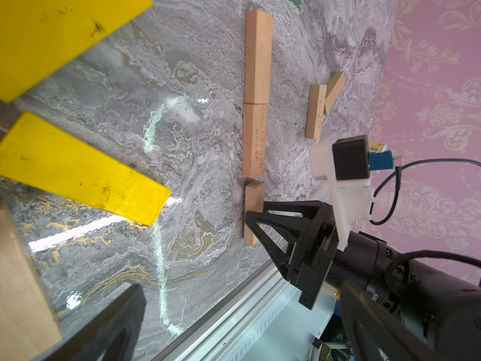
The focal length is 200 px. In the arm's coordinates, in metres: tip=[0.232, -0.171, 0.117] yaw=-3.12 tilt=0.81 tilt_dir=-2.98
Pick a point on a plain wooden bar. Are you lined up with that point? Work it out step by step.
Plain wooden bar: at (254, 110)
Spot straight below the gripper: (155, 216)
Gap right in the image: about 0.111 m
Gap up in the image: about 0.068 m
Image right, in the arm's axes = (cos(yaw), sin(yaw)) = (cos(-3.12), sin(-3.12)) = (-1.000, -0.022)
Image up, in the arm's axes = (-sin(yaw), cos(yaw)) = (0.022, -1.000)
Move = gap right * image right + gap up * image up = 0.111 * (-1.000, -0.022) + 0.068 * (0.022, -1.000) = (-0.110, -0.070) m
Target = tip + move = (0.232, -0.171) + (-0.110, -0.070) = (0.122, -0.241) m
Distance to move = sqrt((-0.110)^2 + (-0.070)^2) = 0.130 m
Lined up (within 0.02 m)? 0.130 >= 0.02, so no
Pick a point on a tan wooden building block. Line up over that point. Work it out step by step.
Tan wooden building block: at (318, 89)
Spot straight below the gripper: (155, 216)
Gap right in the image: about 0.257 m
Gap up in the image: about 0.088 m
Image right, in the arm's axes = (cos(yaw), sin(yaw)) = (cos(-3.12), sin(-3.12)) = (-1.000, -0.022)
Image up, in the arm's axes = (-sin(yaw), cos(yaw)) = (0.022, -1.000)
Move = gap right * image right + gap up * image up = 0.257 * (-1.000, -0.022) + 0.088 * (0.022, -1.000) = (-0.255, -0.094) m
Target = tip + move = (0.232, -0.171) + (-0.255, -0.094) = (-0.023, -0.265) m
Distance to move = sqrt((-0.255)^2 + (-0.094)^2) = 0.272 m
Lined up before moving (within 0.02 m)? 0.272 >= 0.02, so no
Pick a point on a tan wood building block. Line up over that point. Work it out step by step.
Tan wood building block: at (258, 19)
Spot straight below the gripper: (155, 216)
Gap right in the image: about 0.114 m
Gap up in the image: about 0.141 m
Image right, in the arm's axes = (cos(yaw), sin(yaw)) = (cos(-3.12), sin(-3.12)) = (-1.000, -0.022)
Image up, in the arm's axes = (-sin(yaw), cos(yaw)) = (0.022, -1.000)
Move = gap right * image right + gap up * image up = 0.114 * (-1.000, -0.022) + 0.141 * (0.022, -1.000) = (-0.111, -0.144) m
Target = tip + move = (0.232, -0.171) + (-0.111, -0.144) = (0.121, -0.315) m
Distance to move = sqrt((-0.111)^2 + (-0.144)^2) = 0.182 m
Lined up before moving (within 0.02 m)? 0.182 >= 0.02, so no
